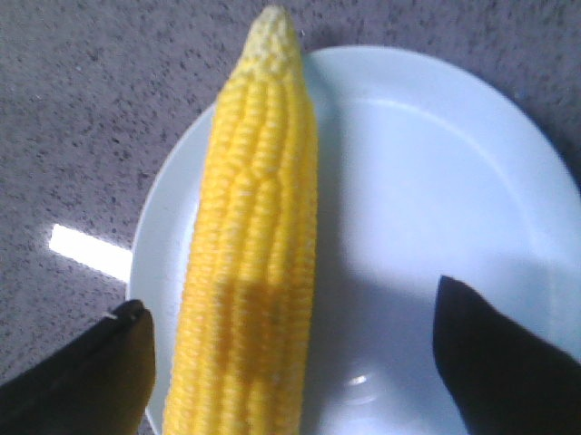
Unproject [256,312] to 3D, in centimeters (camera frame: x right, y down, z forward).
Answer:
(-1.0, 3.5, 14.9)

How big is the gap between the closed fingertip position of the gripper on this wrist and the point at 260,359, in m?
0.04

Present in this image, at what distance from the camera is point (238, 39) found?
234 millimetres

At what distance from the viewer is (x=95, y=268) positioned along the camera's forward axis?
253 mm

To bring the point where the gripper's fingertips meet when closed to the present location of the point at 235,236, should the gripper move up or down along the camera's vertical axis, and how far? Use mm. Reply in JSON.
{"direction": "up", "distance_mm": 22}

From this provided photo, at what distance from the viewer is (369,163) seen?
0.18m

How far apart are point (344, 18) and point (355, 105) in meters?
0.05

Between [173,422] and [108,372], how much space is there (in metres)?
0.08

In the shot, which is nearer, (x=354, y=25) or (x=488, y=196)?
(x=488, y=196)

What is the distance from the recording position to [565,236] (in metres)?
0.14

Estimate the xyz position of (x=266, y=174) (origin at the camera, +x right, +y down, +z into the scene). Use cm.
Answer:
(-0.7, -1.1, 15.4)

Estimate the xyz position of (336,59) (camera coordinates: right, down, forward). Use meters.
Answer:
(0.019, -0.059, 0.179)

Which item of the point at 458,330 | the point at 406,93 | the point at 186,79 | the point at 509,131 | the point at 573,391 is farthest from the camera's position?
the point at 186,79

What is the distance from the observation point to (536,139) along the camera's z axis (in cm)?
14.0

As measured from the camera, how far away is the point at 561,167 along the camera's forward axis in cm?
13.7

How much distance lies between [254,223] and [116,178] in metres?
0.14

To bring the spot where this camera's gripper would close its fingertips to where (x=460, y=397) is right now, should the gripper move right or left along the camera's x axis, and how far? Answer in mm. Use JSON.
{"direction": "right", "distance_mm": 37}

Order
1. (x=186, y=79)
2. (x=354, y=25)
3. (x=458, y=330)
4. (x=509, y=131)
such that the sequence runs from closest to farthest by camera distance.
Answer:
1. (x=458, y=330)
2. (x=509, y=131)
3. (x=354, y=25)
4. (x=186, y=79)

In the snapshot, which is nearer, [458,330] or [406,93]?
[458,330]

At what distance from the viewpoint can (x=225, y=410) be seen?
0.15m

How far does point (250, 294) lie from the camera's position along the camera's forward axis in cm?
15.0

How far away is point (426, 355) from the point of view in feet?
0.53

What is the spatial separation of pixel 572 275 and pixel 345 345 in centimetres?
8.3

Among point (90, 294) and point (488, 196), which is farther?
point (90, 294)

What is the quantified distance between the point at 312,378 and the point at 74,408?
0.383 ft

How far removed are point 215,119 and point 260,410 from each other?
106 millimetres

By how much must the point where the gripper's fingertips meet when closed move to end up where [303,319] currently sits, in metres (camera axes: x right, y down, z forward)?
(0.002, 0.007, 0.038)
